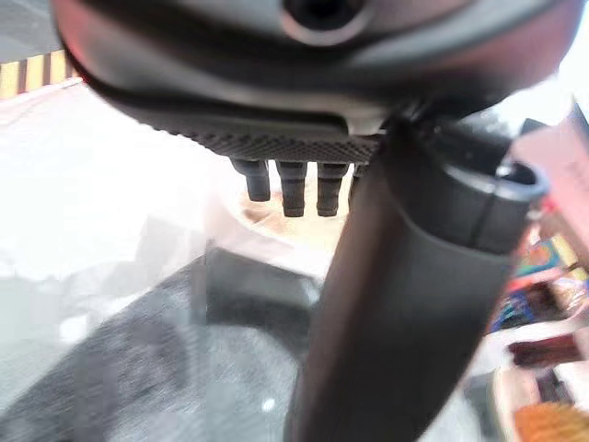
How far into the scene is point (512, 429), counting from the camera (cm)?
46.7 cm
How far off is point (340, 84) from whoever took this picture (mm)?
54 mm
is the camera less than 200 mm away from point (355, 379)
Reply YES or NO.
YES
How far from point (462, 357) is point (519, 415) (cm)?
59.6 cm
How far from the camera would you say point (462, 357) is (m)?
0.071 m
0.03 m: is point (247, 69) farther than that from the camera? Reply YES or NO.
YES
